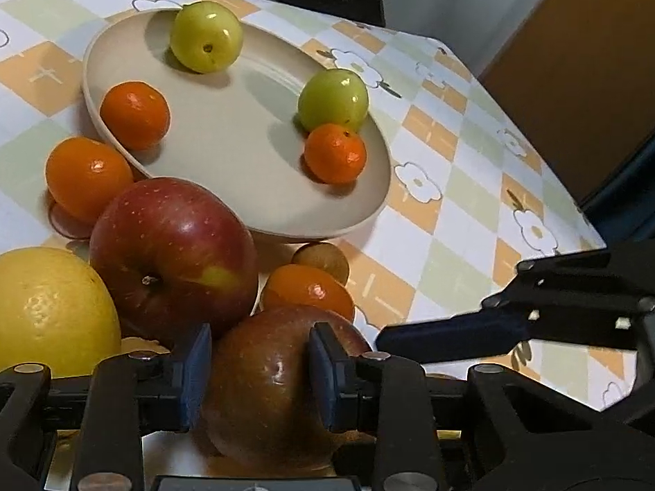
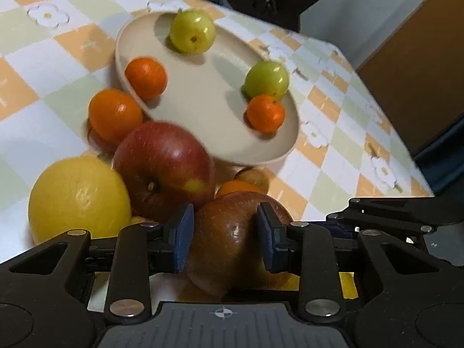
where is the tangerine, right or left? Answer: Left
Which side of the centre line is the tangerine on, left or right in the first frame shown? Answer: Left
